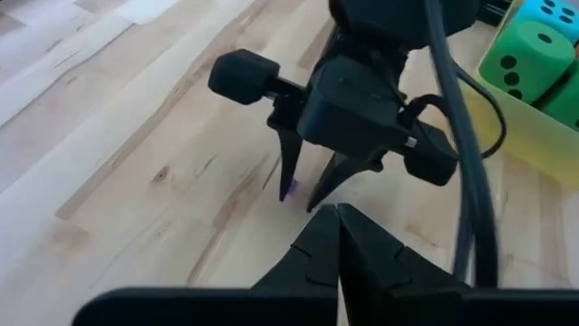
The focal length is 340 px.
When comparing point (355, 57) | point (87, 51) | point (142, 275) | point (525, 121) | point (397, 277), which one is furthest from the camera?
point (87, 51)

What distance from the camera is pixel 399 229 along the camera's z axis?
0.306m

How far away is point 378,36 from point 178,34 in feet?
0.926

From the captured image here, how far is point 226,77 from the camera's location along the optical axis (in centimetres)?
23.1

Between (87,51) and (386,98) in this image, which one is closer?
(386,98)

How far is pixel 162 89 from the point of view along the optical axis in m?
0.352

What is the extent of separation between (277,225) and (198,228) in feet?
0.213

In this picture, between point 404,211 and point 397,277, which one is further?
point 404,211

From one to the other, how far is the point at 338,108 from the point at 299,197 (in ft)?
0.485

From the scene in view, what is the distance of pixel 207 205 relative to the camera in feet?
0.956

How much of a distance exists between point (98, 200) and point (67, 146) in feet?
0.208

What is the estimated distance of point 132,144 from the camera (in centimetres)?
31.3

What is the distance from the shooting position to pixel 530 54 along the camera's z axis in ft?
1.193

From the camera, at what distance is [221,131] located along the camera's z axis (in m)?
0.335

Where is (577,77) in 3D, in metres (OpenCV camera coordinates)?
(0.323, -0.096, 0.356)

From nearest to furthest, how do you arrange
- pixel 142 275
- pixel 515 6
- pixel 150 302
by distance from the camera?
1. pixel 150 302
2. pixel 142 275
3. pixel 515 6

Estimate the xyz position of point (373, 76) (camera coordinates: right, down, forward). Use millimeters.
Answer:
(50, -52, 199)

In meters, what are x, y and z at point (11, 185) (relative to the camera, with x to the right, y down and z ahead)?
(-0.220, 0.018, 0.277)

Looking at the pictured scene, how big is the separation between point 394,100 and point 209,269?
0.605 feet

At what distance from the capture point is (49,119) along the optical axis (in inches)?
12.35

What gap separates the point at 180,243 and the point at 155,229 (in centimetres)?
2.3

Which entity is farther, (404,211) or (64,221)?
(404,211)

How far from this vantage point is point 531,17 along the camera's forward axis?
1.325 feet
